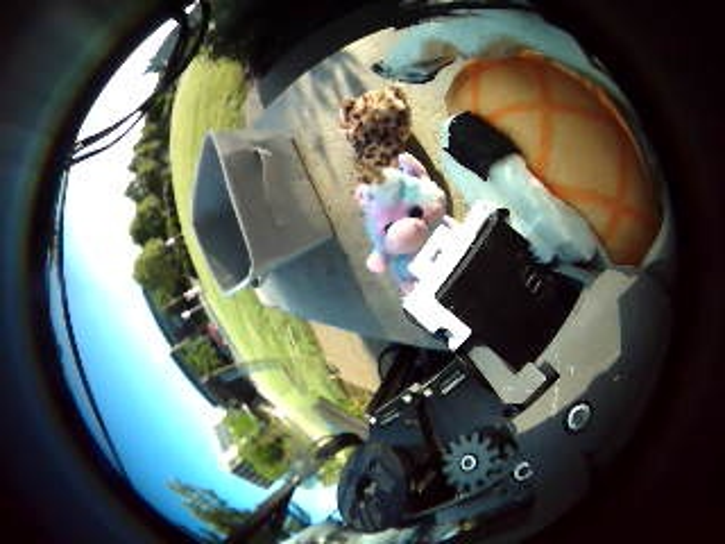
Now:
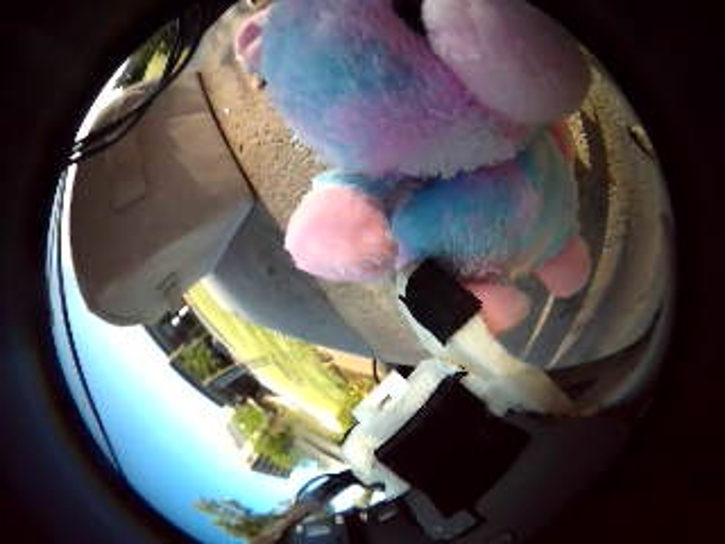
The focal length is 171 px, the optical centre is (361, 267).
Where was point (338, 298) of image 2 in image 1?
[369, 292]
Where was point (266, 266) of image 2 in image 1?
[326, 268]
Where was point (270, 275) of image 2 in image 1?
[327, 274]
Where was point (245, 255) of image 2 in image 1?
[312, 262]
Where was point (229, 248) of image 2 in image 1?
[300, 256]
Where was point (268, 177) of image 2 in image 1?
[343, 228]
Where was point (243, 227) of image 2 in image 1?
[318, 247]
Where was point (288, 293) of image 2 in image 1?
[335, 287]
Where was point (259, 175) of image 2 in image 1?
[338, 225]
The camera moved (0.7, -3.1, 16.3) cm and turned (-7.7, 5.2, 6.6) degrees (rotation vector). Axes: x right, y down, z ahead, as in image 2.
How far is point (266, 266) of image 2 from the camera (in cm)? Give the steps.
In image 1: (326, 268)
Lens distortion: too large to triangulate
Depth ≈ 19.6 cm
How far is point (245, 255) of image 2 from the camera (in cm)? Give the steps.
In image 1: (312, 262)
Lens distortion: too large to triangulate
Depth ≈ 20.2 cm
